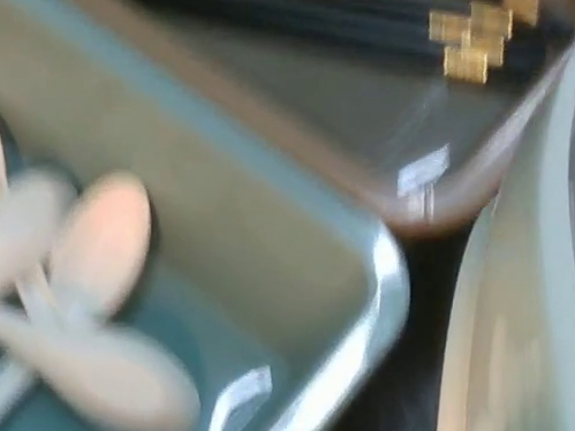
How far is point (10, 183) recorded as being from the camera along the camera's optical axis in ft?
1.579

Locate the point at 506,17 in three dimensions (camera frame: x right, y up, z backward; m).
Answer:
(0.104, 0.094, -0.529)

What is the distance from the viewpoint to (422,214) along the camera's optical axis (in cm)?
39.0

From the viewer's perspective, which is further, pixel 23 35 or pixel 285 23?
pixel 285 23

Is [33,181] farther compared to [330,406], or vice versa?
[33,181]

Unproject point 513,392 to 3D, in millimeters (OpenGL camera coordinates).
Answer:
(26, -21, -123)

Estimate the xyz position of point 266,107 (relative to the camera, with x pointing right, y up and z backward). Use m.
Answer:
(-0.008, 0.042, -0.409)

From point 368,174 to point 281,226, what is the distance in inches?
1.50

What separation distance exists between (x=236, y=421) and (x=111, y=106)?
14.2 centimetres

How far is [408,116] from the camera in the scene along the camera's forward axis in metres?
0.510

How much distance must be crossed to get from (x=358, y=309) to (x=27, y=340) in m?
0.143

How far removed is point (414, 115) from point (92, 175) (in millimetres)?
156

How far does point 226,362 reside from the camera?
44.9 centimetres

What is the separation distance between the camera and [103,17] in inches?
16.70

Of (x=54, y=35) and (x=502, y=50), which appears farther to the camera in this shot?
(x=502, y=50)

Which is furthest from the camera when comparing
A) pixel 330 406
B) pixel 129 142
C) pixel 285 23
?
pixel 285 23

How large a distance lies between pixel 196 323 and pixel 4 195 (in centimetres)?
10.3

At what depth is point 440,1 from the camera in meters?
0.538

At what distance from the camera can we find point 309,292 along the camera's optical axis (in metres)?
0.415

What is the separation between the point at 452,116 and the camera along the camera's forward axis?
0.511 m

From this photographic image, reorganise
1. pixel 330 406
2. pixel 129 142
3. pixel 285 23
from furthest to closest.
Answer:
pixel 285 23 > pixel 129 142 > pixel 330 406

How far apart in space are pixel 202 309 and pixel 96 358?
0.195ft

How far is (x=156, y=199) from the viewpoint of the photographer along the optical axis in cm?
45.0
